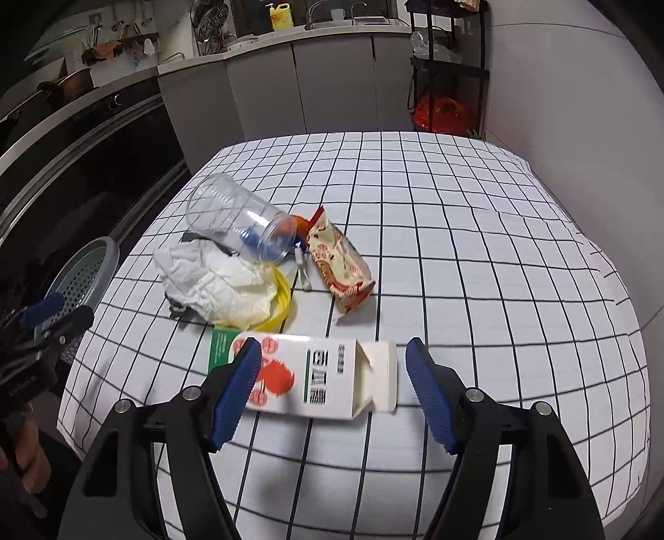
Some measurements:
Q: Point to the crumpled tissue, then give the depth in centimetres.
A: column 216, row 283, 19.6 cm
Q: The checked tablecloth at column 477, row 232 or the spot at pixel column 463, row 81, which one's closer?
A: checked tablecloth at column 477, row 232
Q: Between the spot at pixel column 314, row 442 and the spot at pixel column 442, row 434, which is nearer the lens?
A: spot at pixel column 442, row 434
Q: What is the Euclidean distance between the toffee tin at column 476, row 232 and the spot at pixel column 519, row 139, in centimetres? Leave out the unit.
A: can't see any toffee tin
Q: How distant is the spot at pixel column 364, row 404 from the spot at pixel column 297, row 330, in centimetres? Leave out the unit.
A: 8.6
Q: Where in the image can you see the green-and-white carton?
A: column 307, row 374
